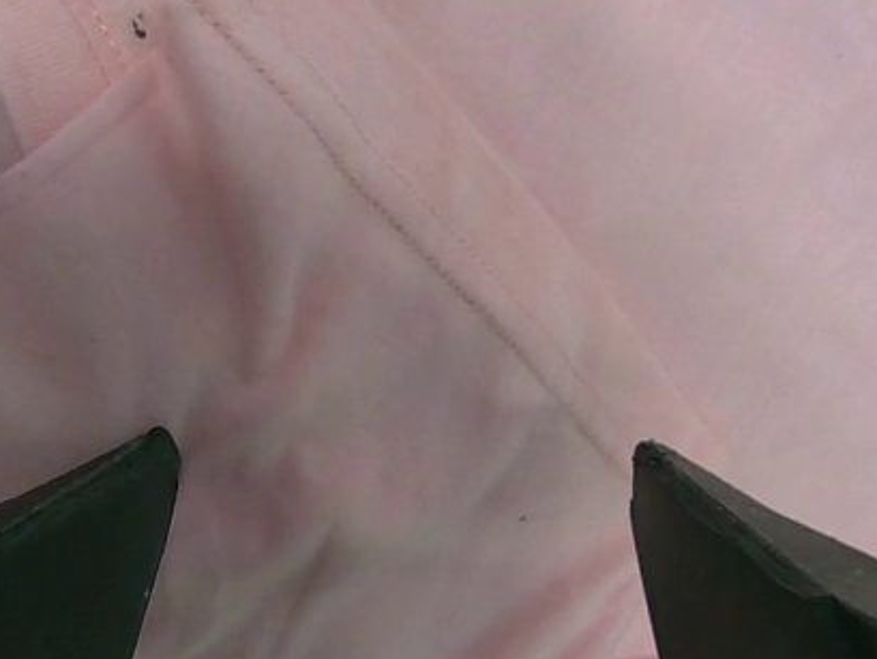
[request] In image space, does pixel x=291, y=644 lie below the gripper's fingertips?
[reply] yes
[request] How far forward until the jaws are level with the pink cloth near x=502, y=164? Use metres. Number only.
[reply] 0.052
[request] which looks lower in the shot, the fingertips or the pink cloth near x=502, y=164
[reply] the fingertips
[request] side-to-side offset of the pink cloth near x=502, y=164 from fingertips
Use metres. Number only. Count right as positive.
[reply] +0.019
